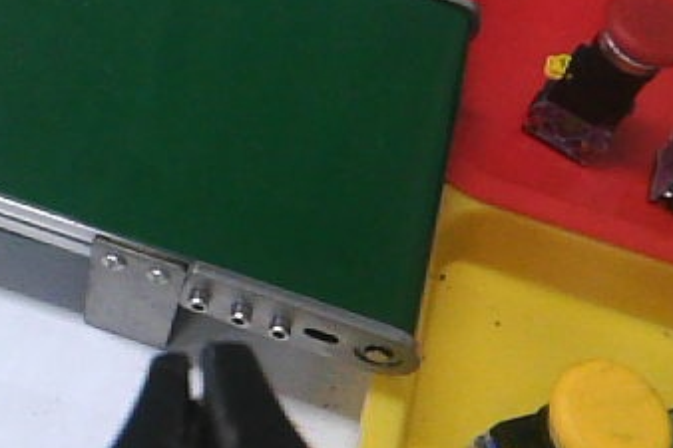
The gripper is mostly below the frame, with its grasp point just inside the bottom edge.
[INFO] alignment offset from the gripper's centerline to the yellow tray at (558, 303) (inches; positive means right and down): 5.7, 5.0
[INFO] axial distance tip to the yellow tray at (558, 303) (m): 0.262
